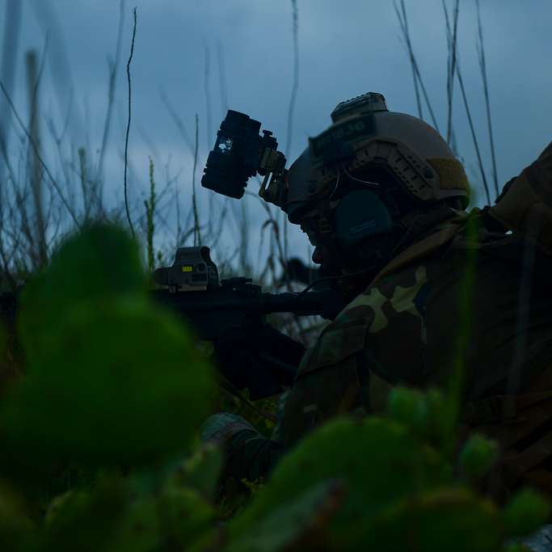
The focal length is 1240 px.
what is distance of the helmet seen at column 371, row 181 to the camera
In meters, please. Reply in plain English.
From the lens, the helmet seen at column 371, row 181 is about 1.881 m away.
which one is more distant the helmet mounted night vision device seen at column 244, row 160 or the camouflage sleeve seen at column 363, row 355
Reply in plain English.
Looking at the helmet mounted night vision device seen at column 244, row 160 and the camouflage sleeve seen at column 363, row 355, the one further back is the helmet mounted night vision device.
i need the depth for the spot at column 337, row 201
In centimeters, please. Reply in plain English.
The distance from the camera to the spot at column 337, row 201 is 190.0 cm.
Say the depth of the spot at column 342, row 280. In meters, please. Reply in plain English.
Measured from the camera, the spot at column 342, row 280 is 1.937 m away.
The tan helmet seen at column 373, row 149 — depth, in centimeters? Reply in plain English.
In camera coordinates, the tan helmet seen at column 373, row 149 has a depth of 185.9 cm.
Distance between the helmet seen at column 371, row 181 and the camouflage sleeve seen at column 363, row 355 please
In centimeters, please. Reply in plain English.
The vector from the helmet seen at column 371, row 181 to the camouflage sleeve seen at column 363, row 355 has a length of 32.0 cm.
